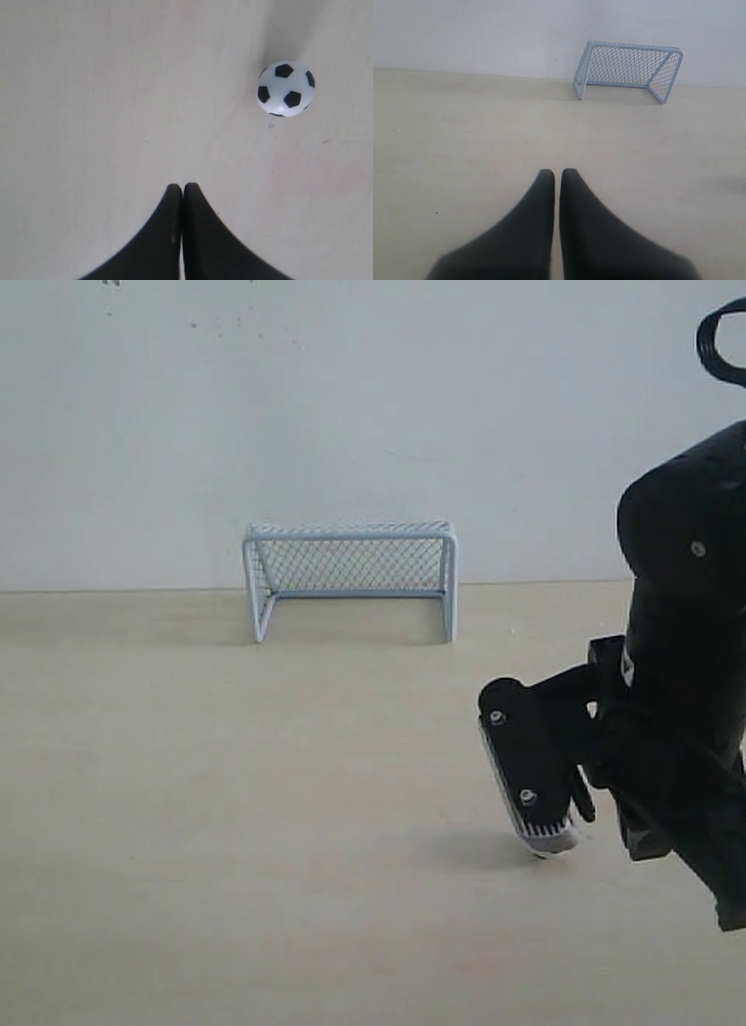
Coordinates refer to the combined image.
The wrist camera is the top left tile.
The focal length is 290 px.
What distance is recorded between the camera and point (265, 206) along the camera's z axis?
25.4 cm

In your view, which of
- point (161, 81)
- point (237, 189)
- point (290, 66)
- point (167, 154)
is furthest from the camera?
point (237, 189)

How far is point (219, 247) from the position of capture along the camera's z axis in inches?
2.86

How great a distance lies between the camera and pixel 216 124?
0.694 feet

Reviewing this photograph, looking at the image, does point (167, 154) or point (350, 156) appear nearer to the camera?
point (167, 154)

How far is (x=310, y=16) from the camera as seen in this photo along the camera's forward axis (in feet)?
0.616

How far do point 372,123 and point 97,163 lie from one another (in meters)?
0.217

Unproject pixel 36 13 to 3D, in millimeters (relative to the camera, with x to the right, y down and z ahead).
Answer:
(-84, -65, 164)

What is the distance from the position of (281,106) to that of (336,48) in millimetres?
68

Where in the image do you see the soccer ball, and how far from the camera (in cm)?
[285,89], 16.9 cm

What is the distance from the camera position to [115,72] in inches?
7.26

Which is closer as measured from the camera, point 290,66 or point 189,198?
point 189,198

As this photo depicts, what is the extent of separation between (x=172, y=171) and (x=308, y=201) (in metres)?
0.129

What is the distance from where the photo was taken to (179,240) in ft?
0.258

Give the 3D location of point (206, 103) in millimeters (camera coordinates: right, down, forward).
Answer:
(15, -18, 203)

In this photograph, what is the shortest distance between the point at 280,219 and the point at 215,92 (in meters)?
0.141

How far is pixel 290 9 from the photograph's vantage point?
0.184m

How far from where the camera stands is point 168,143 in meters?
0.213
